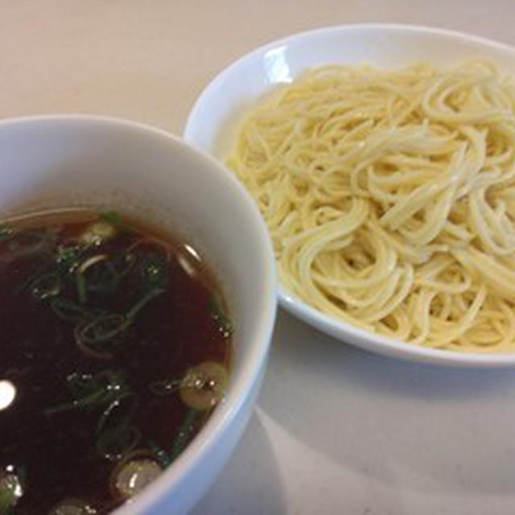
1. The chopped green onion located at (x=184, y=433) is how far from the camera? No need to be exact.
Approximately 31 centimetres
